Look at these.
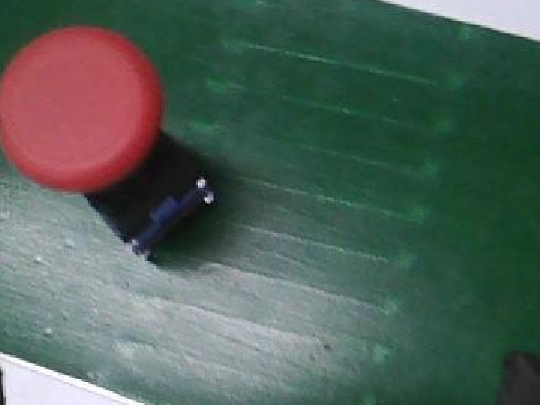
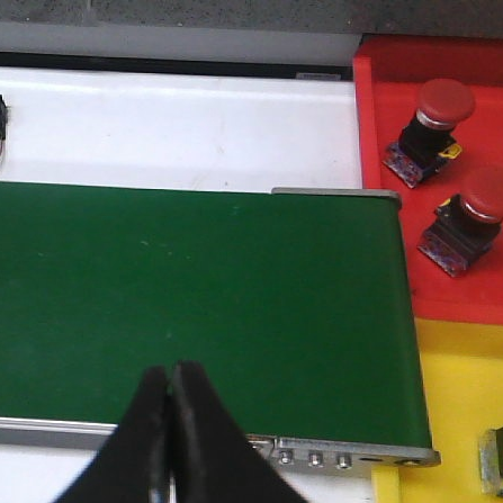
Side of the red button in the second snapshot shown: right.
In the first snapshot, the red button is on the left.
